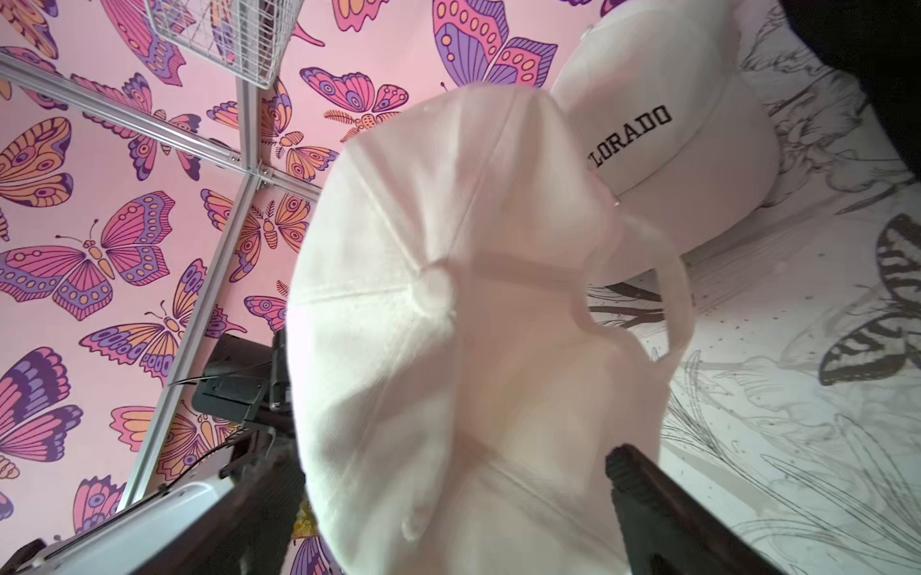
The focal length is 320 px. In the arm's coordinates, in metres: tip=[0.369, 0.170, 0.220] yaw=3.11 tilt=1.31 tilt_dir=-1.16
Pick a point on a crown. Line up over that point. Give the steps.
Crown: at (448, 299)
Going straight down, the gripper lands at: (763, 496)
Offset right in the picture ~ 0.025 m, ignoring height (the point only appears left of the landing spot because of the viewpoint)
Offset up in the picture ~ 0.034 m
Picture right, in the arm's axes = (cos(yaw), sin(yaw)) = (cos(3.11), sin(3.11)) = (-1.000, 0.032)
Picture up, in the arm's axes = (-sin(yaw), cos(yaw)) = (-0.032, -1.000)
Move = offset right * picture right + offset up * picture up = 0.025 * (-1.000, 0.032) + 0.034 * (-0.032, -1.000) = (-0.026, -0.033) m
Target = tip + move = (0.369, 0.170) + (-0.026, -0.033) = (0.343, 0.137) m
Length of the move = sqrt((-0.026)**2 + (-0.033)**2) = 0.042 m
Lined up already (within 0.02 m)? 0.042 >= 0.02, so no
